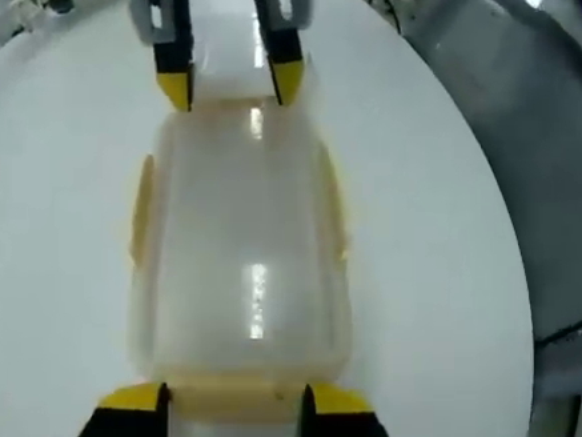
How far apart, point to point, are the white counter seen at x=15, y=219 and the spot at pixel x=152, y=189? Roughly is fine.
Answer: That's roughly 14 centimeters.
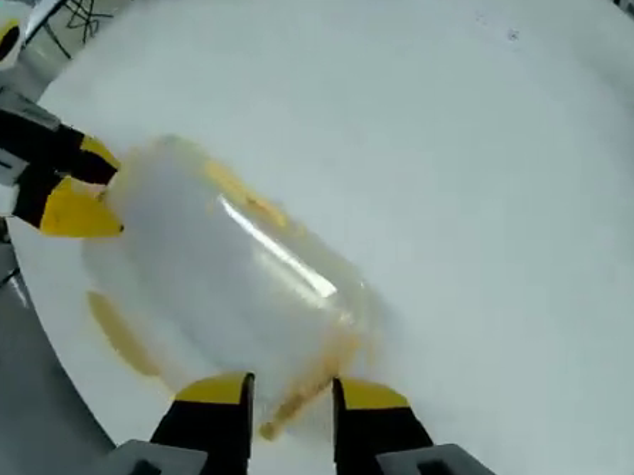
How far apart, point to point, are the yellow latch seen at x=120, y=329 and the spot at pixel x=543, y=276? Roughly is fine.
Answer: That's roughly 35 centimeters.
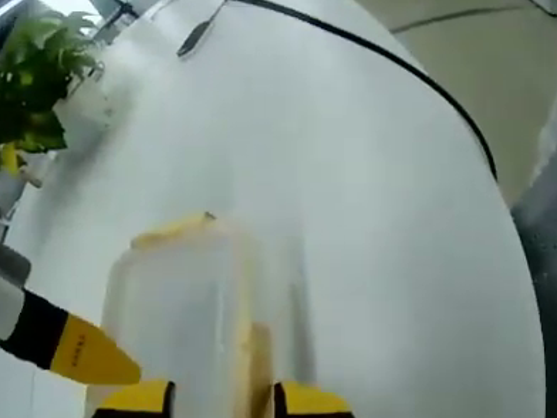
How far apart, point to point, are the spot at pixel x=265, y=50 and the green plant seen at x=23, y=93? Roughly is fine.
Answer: That's roughly 41 centimeters.
